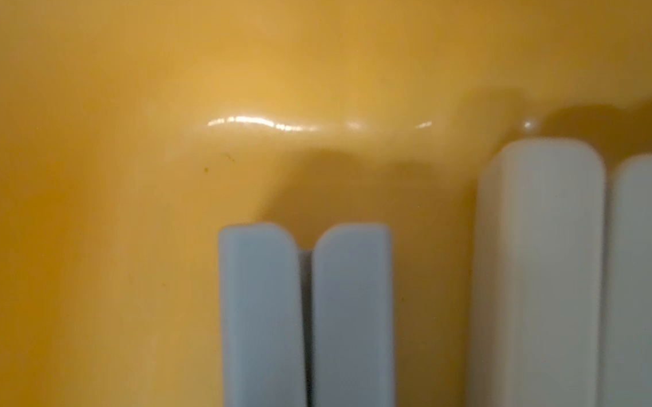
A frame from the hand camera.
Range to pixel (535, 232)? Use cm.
7.3
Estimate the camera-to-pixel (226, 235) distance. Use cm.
7.2
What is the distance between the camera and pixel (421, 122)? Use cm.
9.7
